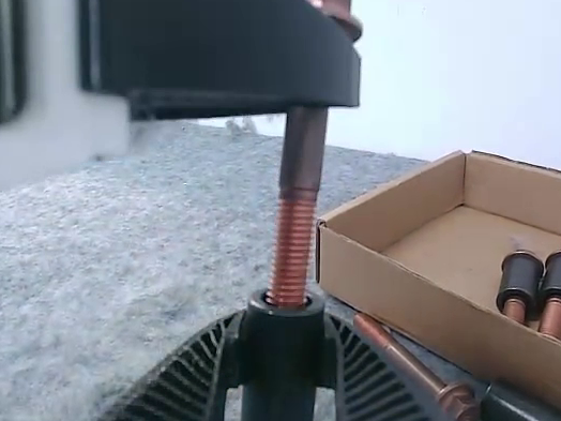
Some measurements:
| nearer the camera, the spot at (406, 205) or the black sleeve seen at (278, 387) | The black sleeve seen at (278, 387). |
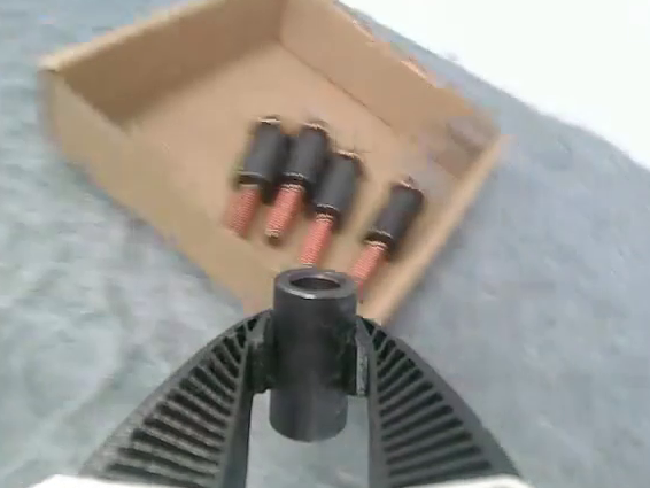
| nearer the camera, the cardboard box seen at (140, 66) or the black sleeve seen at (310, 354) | The black sleeve. |
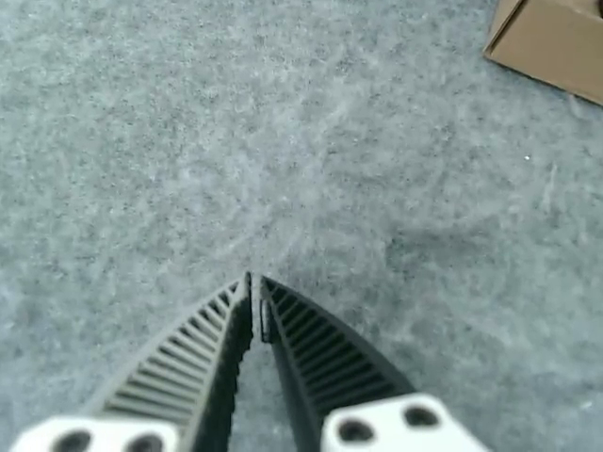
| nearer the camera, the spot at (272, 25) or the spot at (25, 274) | The spot at (25, 274). |
